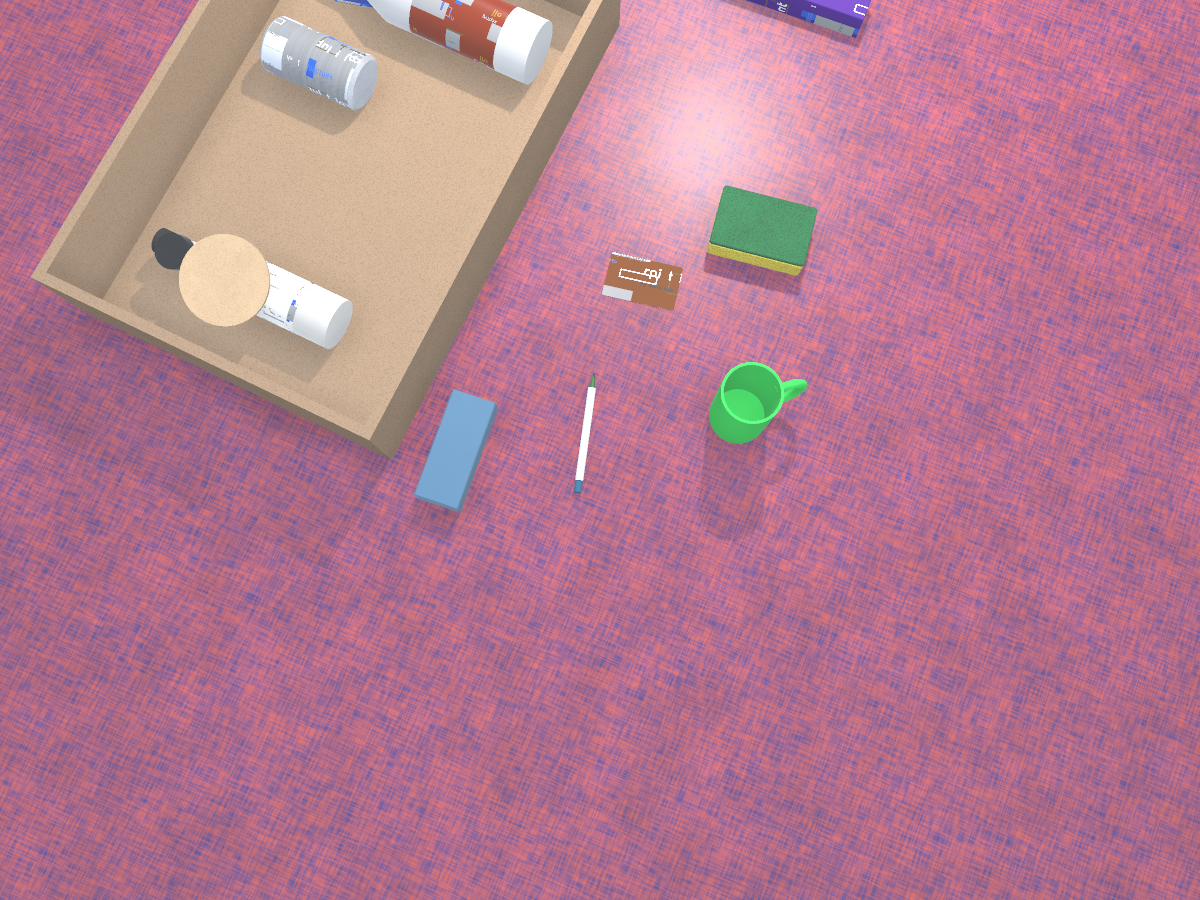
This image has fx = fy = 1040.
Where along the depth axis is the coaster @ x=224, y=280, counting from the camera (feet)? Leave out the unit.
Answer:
3.8
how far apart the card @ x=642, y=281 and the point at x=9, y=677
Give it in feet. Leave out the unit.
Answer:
2.7
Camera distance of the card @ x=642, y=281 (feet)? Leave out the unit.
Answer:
4.0
